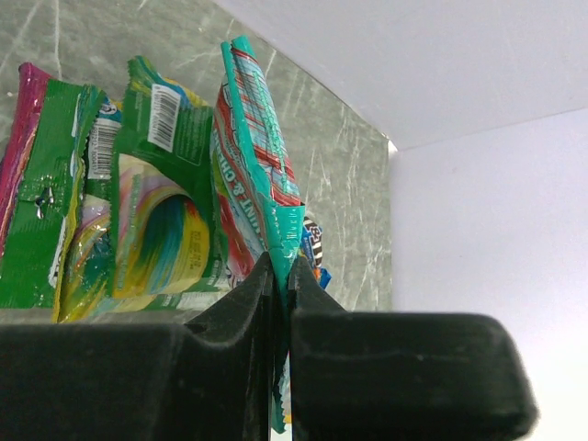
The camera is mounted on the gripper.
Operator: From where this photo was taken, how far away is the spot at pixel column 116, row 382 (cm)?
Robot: 3.0 centimeters
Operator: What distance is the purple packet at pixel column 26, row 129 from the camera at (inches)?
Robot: 8.3 inches
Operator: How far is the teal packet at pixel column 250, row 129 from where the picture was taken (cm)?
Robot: 13.3 centimeters
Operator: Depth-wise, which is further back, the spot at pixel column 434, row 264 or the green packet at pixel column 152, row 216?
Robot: the spot at pixel column 434, row 264
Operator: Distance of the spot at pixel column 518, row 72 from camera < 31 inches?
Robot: yes
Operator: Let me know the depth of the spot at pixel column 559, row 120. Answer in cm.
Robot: 57.2 centimeters
